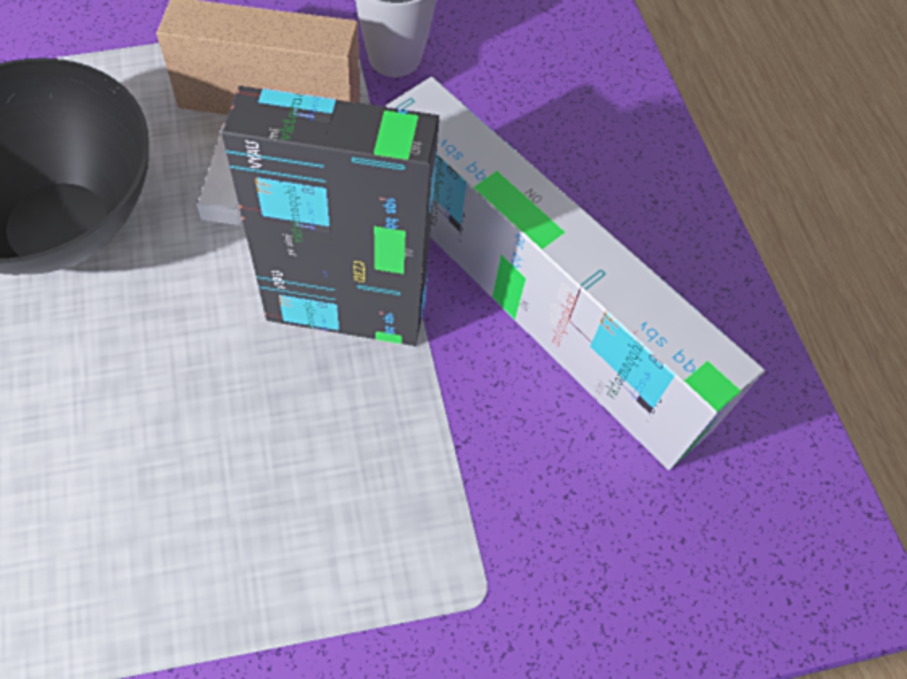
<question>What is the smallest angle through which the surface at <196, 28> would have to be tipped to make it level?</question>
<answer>approx. 1 degree</answer>
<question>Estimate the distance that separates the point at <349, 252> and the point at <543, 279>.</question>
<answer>approx. 111 millimeters</answer>
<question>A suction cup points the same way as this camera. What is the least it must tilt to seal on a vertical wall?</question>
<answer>approx. 62 degrees</answer>
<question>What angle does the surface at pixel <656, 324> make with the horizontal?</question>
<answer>approx. 0 degrees</answer>
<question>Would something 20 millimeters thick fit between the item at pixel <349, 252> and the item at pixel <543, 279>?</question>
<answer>yes</answer>
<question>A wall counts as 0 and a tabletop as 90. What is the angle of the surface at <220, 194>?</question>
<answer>approx. 90 degrees</answer>
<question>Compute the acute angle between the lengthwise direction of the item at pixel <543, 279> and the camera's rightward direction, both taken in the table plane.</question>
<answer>approx. 48 degrees</answer>
